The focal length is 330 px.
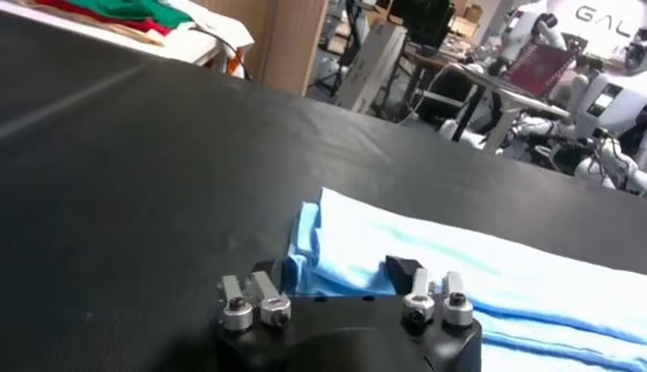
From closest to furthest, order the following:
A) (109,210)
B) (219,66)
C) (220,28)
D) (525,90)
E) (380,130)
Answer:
(109,210), (380,130), (220,28), (219,66), (525,90)

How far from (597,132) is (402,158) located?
1.44 meters

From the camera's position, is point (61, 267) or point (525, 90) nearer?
point (61, 267)

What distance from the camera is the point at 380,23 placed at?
2.55 metres

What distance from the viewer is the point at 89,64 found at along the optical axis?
420 millimetres

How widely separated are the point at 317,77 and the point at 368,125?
3.44 meters

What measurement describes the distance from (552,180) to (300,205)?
0.51 m

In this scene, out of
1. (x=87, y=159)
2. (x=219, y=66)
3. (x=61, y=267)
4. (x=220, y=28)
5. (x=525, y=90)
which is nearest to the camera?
(x=61, y=267)

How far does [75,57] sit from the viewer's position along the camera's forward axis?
42.4 centimetres

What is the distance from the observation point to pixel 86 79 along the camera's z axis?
15.11 inches

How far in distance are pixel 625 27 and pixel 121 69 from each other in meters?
8.76

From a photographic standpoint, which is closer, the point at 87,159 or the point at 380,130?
the point at 87,159

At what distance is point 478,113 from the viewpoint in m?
3.12

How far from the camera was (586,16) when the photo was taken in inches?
248.48

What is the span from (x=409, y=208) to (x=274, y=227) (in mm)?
159

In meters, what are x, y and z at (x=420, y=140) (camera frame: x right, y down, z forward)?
(0.159, -0.078, 0.550)

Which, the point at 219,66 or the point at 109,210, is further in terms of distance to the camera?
the point at 219,66

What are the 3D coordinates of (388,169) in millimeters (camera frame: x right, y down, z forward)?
(82, -23, 422)

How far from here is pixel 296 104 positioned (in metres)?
0.52

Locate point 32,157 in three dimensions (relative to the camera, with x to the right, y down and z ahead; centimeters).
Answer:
(-22.2, -2.3, 25.1)

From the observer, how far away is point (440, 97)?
146.97 inches

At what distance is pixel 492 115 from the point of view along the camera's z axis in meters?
2.92

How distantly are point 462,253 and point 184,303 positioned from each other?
0.713ft
